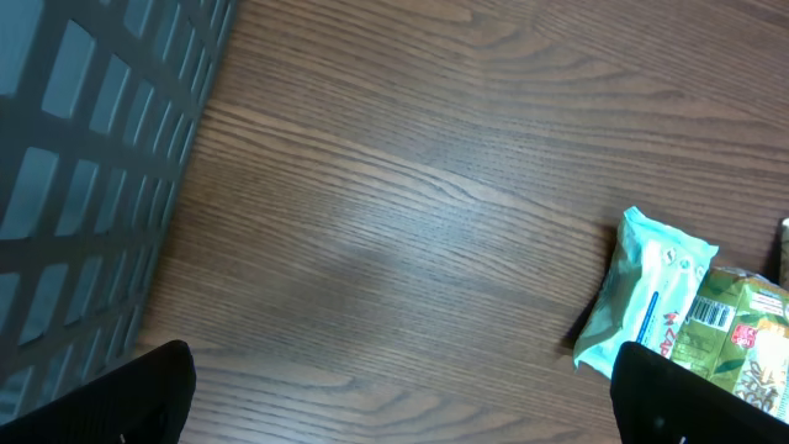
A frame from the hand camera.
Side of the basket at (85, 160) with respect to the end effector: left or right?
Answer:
Left.
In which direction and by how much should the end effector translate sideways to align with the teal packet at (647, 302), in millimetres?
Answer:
Right by 180 mm.
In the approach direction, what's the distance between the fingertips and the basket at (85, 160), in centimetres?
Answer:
5.7 cm.
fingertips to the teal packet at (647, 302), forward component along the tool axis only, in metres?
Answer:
0.160 m.
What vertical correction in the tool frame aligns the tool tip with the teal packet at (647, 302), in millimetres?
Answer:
Down by 104 mm.
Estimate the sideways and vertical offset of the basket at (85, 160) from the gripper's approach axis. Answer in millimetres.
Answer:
Left by 103 mm and up by 33 mm.
